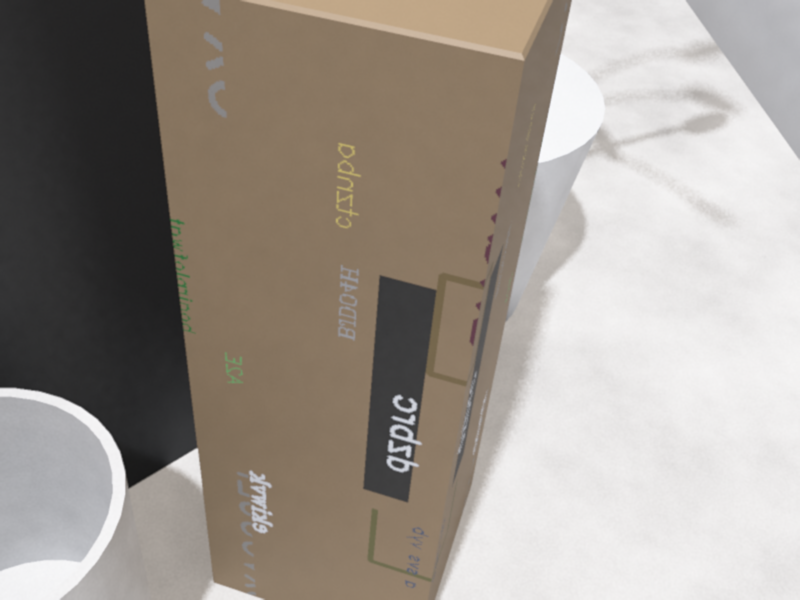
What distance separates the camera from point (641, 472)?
0.35 m

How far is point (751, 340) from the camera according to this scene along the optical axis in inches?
16.41

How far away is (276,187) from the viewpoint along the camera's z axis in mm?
189

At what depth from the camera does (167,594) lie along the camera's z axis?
0.30 m

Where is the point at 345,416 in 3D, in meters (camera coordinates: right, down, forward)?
(-0.014, 0.029, 0.229)

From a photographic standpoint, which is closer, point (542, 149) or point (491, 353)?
point (491, 353)

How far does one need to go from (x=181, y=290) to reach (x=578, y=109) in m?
0.20

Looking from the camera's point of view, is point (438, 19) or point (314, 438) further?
point (314, 438)

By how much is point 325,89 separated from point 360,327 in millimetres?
59

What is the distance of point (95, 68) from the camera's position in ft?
0.76

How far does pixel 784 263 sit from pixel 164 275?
1.055 feet

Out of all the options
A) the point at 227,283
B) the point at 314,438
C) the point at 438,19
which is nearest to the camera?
the point at 438,19

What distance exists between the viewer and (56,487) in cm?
27.7

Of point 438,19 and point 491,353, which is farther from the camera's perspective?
point 491,353

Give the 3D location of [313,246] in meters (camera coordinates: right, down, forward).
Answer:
(-0.019, -0.012, 0.196)

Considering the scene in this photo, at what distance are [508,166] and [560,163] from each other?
0.545 feet

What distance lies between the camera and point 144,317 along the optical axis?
290mm

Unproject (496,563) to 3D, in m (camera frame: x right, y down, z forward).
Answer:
(0.034, 0.093, 0.320)

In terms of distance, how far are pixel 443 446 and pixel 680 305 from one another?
24.2 cm

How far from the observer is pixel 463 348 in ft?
0.66

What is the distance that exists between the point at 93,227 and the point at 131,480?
0.11 m

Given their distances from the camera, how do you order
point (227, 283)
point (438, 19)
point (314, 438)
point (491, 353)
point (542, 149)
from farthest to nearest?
point (542, 149) > point (491, 353) > point (314, 438) > point (227, 283) > point (438, 19)

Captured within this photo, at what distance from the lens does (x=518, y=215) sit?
22.8 cm
